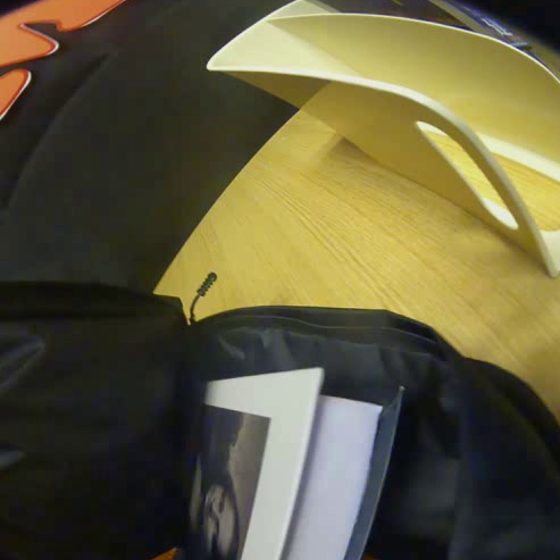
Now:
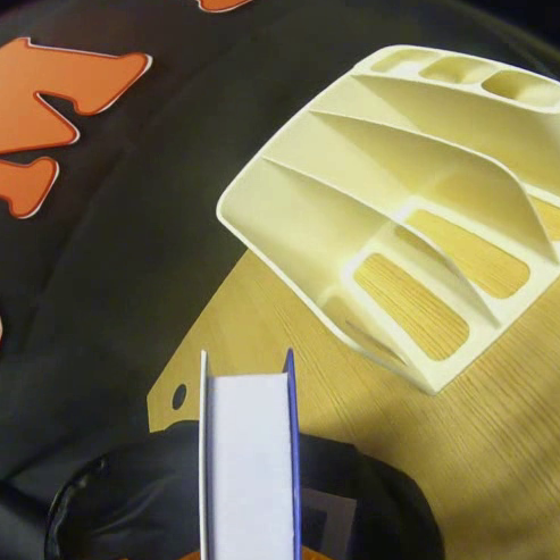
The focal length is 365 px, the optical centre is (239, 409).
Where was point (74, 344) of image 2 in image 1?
[42, 271]
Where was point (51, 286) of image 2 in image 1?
[15, 200]
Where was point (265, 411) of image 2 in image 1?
moved
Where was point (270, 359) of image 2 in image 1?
[284, 257]
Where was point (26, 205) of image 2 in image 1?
out of view
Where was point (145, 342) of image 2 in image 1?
[128, 266]
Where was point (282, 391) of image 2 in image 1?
moved
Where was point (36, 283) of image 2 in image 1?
out of view
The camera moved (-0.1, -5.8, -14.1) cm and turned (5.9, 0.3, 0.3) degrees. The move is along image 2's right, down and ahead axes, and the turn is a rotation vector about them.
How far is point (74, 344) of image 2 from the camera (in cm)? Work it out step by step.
In image 1: (42, 271)
Lens distortion: too large to triangulate
Estimated depth: about 65.7 cm
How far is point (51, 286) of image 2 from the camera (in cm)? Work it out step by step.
In image 1: (15, 200)
Lens distortion: too large to triangulate
Estimated depth: about 53.3 cm
